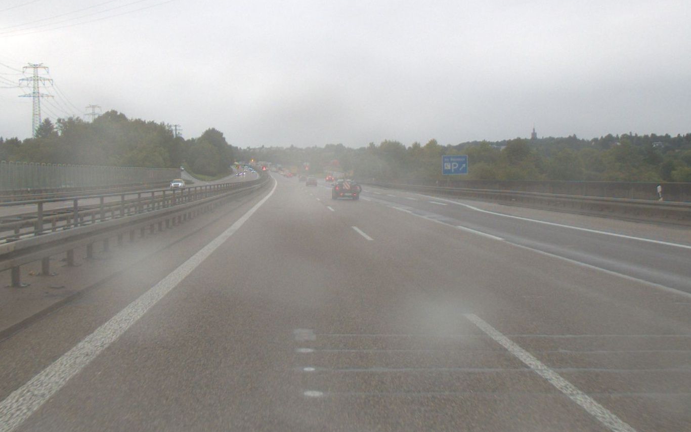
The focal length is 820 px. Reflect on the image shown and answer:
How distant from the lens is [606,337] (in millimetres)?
8366

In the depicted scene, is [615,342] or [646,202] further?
[646,202]

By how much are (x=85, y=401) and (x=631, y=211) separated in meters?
35.1

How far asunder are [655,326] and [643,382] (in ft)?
8.73

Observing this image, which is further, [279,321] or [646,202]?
[646,202]

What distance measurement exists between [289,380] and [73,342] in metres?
2.50

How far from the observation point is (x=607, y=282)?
12857 millimetres

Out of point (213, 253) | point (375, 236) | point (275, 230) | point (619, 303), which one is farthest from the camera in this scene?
point (275, 230)

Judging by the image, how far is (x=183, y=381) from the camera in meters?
6.26

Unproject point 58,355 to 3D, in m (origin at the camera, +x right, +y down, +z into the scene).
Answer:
(-2.50, 1.16, 7.07)

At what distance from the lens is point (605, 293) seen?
38.0 ft

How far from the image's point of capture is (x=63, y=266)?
13293 mm

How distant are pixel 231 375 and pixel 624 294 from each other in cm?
689

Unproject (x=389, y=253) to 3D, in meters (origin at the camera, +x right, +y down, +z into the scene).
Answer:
(0.95, 0.76, 17.69)

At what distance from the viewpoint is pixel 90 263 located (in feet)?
46.2

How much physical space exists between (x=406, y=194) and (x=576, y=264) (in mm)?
63551

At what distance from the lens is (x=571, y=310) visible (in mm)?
10087

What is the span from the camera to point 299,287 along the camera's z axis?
1196 cm

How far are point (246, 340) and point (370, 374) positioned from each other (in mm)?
1831

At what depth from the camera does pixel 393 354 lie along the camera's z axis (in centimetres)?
745

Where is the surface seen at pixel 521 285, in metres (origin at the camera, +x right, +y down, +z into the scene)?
(2.62, 0.98, 12.35)

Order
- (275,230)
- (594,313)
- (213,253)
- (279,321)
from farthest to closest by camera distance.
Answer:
(275,230) → (213,253) → (594,313) → (279,321)
